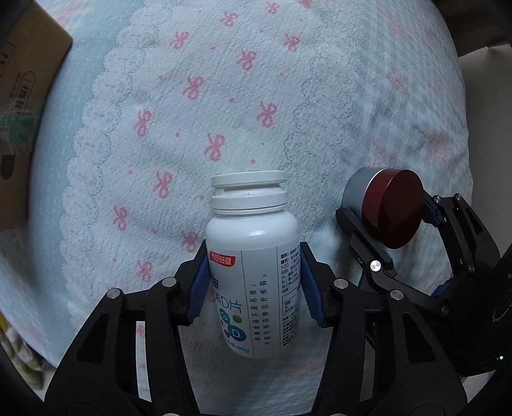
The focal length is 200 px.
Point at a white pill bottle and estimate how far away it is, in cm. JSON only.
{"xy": [253, 237], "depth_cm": 8.2}
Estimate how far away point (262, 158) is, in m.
0.116
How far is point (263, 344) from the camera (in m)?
0.083
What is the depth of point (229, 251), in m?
0.083
